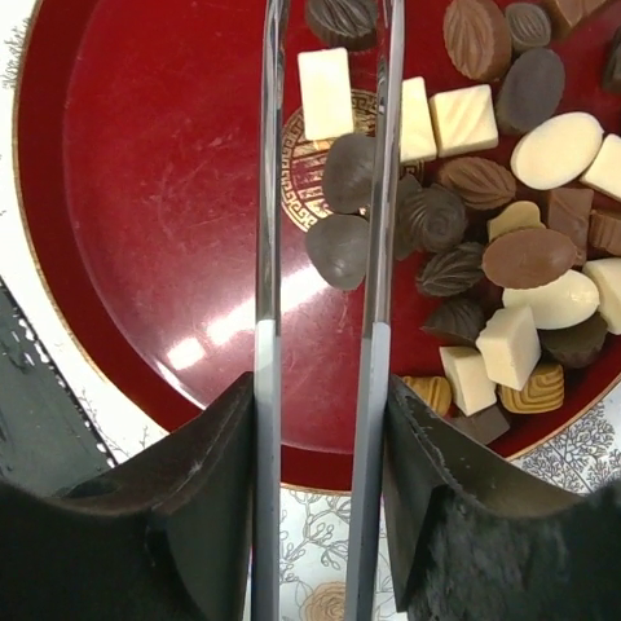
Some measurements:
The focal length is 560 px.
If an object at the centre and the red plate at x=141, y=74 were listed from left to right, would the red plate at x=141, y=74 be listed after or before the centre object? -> before
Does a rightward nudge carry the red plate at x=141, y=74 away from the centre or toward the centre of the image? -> toward the centre
